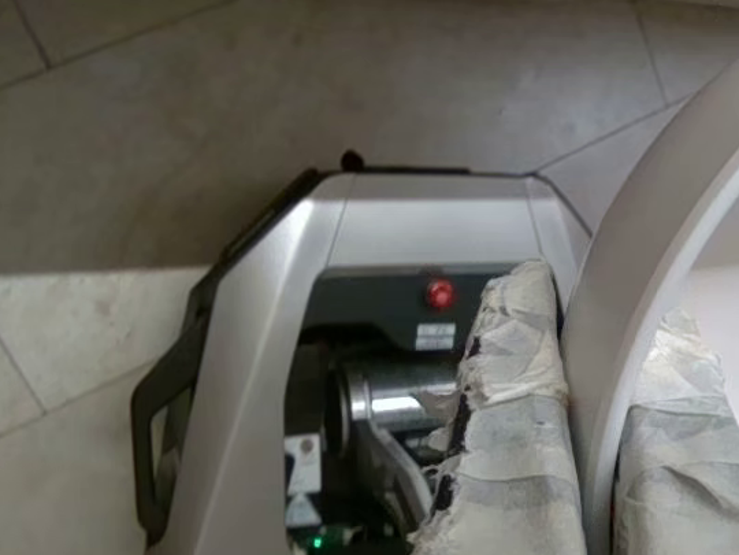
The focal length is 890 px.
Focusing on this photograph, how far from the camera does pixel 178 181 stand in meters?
1.08

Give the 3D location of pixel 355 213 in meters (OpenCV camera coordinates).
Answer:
(-0.009, -0.061, 0.873)

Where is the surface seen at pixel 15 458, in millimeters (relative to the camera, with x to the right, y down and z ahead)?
(-392, 206, 1054)

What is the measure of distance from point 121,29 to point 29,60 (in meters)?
0.10

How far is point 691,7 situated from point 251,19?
61.5cm

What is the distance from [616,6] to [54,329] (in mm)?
824

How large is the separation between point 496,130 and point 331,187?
38.4 centimetres

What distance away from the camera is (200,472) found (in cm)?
87.1

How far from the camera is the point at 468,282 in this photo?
0.93m

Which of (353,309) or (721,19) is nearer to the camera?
(353,309)

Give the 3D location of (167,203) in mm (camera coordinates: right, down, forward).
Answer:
(-224, -82, 1075)

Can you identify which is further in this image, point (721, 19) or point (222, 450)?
point (721, 19)

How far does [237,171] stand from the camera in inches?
43.04

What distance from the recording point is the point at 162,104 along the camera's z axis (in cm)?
106.2

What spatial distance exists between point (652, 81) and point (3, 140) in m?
0.82

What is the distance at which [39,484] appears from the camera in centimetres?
106.3

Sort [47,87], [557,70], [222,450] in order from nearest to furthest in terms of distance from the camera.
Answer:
[222,450], [47,87], [557,70]

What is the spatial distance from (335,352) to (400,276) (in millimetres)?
104

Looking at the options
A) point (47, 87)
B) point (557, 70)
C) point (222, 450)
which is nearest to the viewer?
point (222, 450)

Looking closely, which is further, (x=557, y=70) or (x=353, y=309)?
(x=557, y=70)

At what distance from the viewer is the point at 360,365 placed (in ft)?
3.03

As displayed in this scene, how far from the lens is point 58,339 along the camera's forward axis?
1.06 m

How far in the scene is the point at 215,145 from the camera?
1.08m
